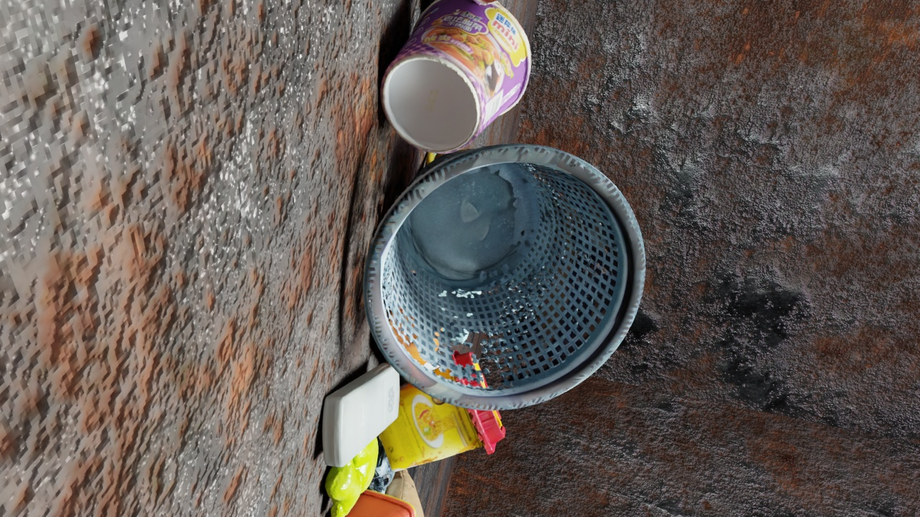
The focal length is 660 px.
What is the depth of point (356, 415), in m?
0.58
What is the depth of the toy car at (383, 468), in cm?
78.5
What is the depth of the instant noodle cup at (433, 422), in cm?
73.0
